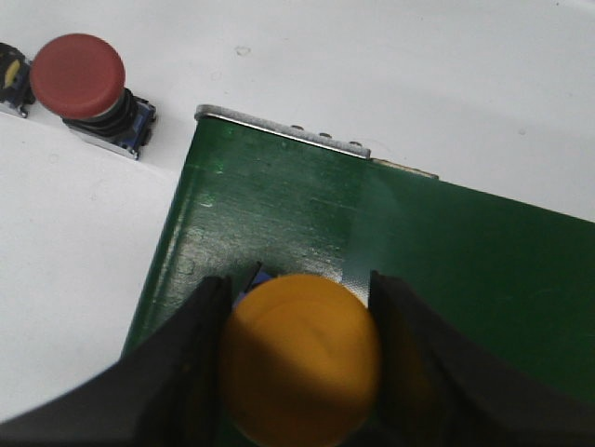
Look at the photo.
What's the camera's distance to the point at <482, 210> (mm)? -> 205 millimeters
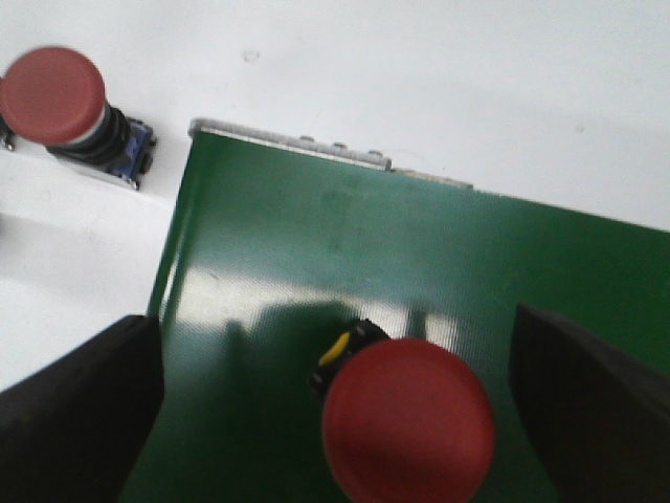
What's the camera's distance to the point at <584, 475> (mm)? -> 81 millimeters
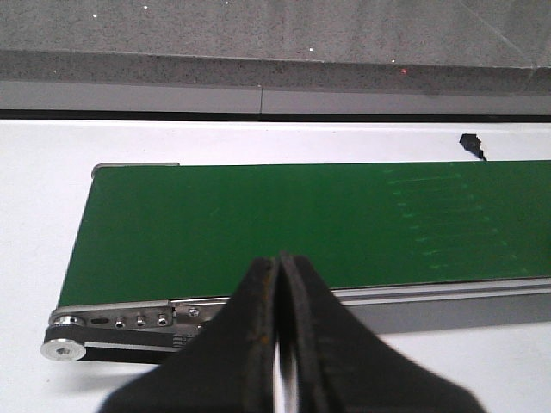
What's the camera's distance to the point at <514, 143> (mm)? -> 614 millimeters
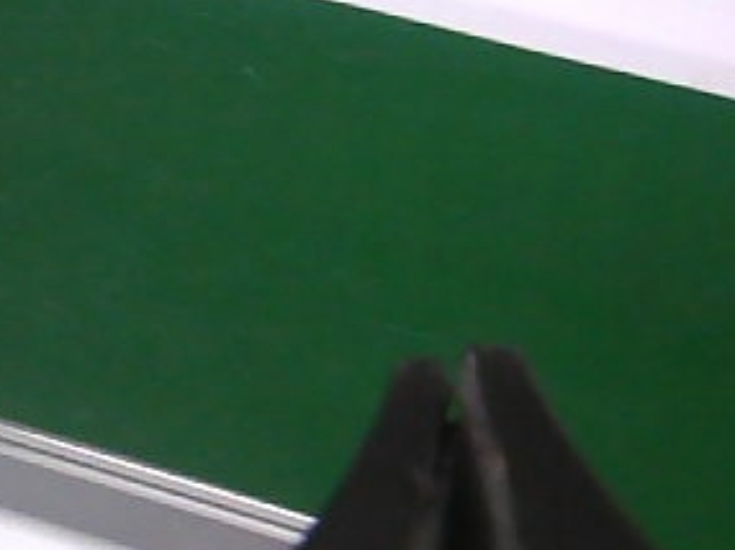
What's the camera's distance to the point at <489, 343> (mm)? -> 317 millimeters
